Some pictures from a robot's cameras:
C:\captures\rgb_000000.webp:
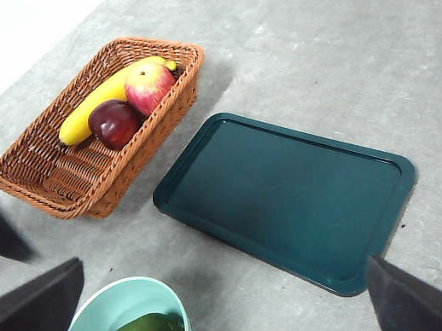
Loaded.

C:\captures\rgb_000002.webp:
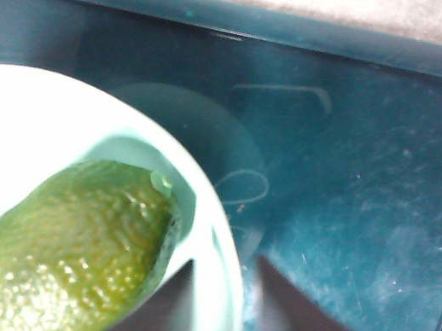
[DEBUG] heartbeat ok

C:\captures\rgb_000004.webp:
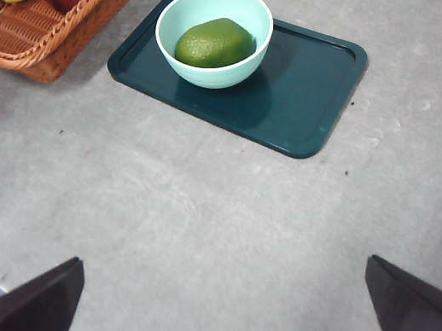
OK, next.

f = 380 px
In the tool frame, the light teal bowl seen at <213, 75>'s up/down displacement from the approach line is 2.9 cm up.
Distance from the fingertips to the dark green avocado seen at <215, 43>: 31.5 cm.
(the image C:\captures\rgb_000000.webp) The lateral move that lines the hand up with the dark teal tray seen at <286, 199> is 6.8 cm right.
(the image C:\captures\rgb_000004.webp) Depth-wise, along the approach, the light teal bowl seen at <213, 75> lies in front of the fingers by 28.2 cm.
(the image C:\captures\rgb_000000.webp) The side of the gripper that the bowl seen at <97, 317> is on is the left.
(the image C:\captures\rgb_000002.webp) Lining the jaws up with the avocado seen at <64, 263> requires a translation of 4.2 cm left and 1.5 cm up.
